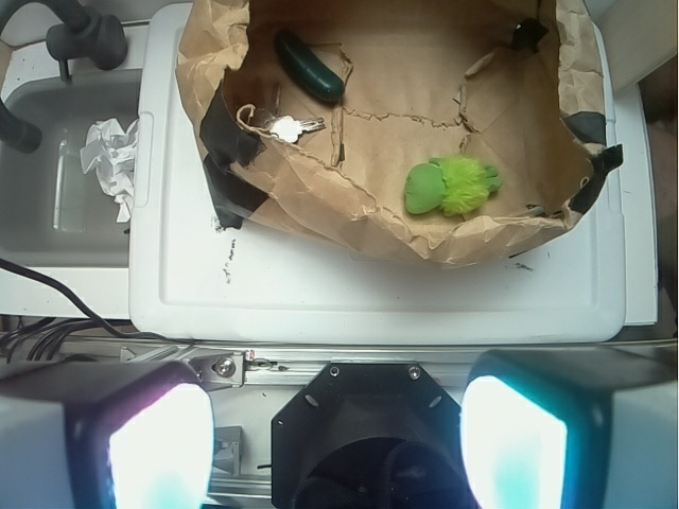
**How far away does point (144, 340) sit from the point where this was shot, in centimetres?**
approximately 28.9 centimetres

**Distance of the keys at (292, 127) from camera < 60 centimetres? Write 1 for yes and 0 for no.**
1

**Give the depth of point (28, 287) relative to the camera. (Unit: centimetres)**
approximately 29.4 centimetres

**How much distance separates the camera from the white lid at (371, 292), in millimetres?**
approximately 281 millimetres

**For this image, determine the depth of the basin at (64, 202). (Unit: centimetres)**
approximately 31.8 centimetres

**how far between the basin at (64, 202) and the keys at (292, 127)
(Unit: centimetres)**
approximately 22.9 centimetres

